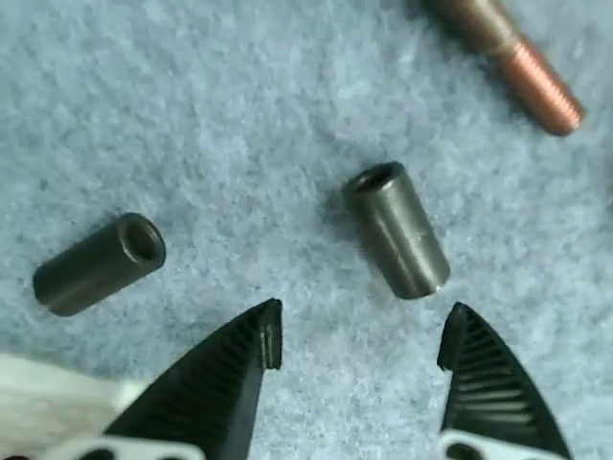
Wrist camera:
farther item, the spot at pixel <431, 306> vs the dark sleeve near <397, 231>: The spot at pixel <431, 306>
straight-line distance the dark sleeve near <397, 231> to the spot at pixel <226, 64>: 6 cm
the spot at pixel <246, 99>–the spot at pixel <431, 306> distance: 8 cm
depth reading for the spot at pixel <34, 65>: 11 cm
